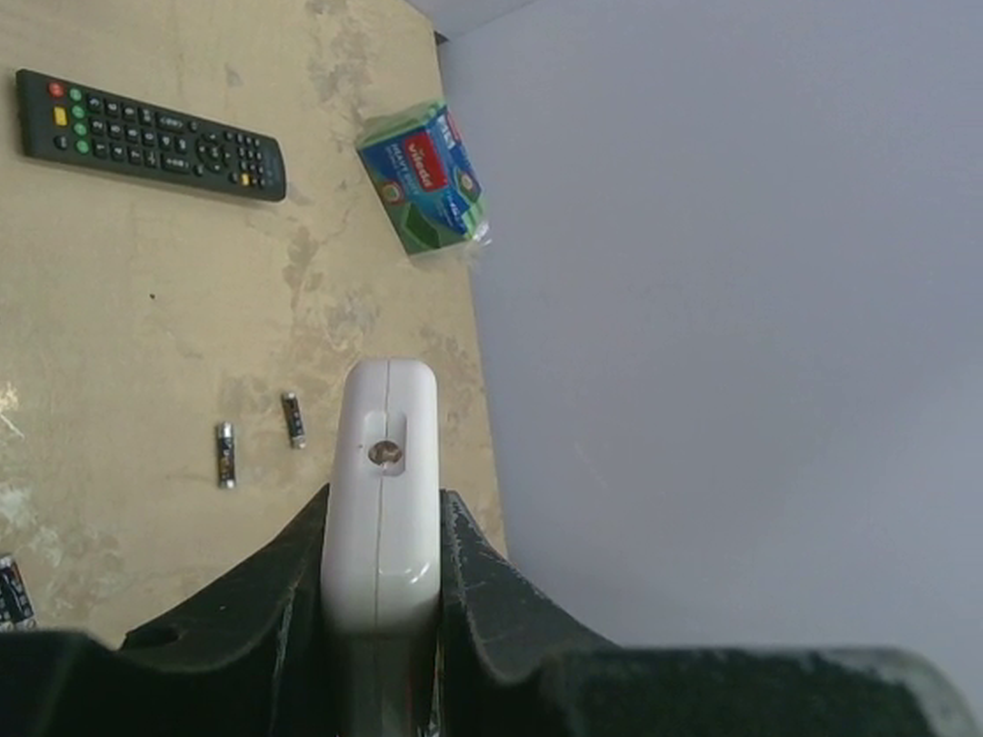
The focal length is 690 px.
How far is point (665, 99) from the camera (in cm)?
72.6
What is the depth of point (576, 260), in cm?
78.0
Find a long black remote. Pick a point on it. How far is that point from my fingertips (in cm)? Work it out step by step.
Where the fingertips would meet: at (392, 498), depth ≈ 14.8 cm
Long black remote: at (73, 124), depth ≈ 37.9 cm
Ahead = object depth − fingertip depth = 37.9 − 14.8 = 23.1 cm
Right of the fingertips ≈ -19.1 cm
Down from the fingertips ≈ -16.9 cm
Distance = √(ahead² + right² + down²) = √(23.1² + (-19.1)² + (-16.9)²) = 34.4 cm
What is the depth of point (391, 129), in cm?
61.9
